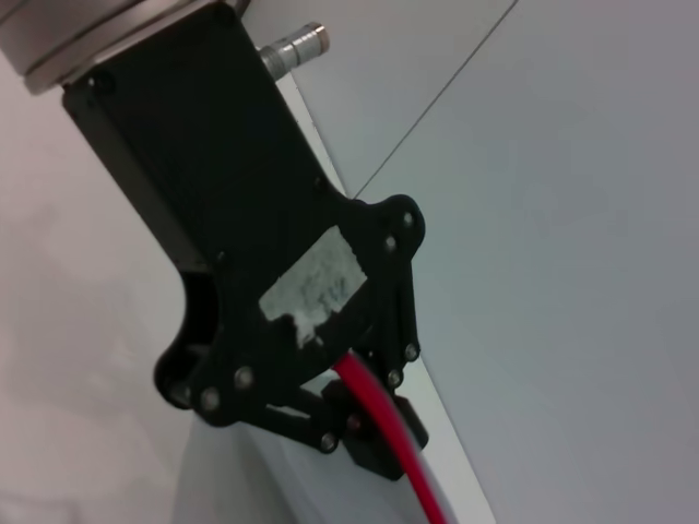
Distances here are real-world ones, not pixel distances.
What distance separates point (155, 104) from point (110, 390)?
23.6 cm

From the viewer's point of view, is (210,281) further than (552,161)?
No

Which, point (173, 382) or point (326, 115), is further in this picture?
point (326, 115)

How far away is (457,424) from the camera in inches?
20.02

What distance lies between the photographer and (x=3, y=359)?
12.60 inches

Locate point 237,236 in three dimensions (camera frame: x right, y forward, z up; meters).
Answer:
(-0.028, 0.157, 0.006)

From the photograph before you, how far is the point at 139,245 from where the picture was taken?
40.9 cm

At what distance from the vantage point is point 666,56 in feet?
1.36

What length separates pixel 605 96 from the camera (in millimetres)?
447

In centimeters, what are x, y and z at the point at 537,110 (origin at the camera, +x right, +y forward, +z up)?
(13.3, 49.0, 11.3)

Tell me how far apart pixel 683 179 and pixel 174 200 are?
1.123ft

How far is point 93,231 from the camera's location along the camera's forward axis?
1.294 ft

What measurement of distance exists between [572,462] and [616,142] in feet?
0.68

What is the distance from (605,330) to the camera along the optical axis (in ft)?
1.38

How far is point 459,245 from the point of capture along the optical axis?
52.9 centimetres

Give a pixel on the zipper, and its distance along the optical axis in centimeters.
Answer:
(411, 451), 18.2 centimeters

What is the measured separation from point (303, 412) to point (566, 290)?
0.31m

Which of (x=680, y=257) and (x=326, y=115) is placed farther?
(x=326, y=115)
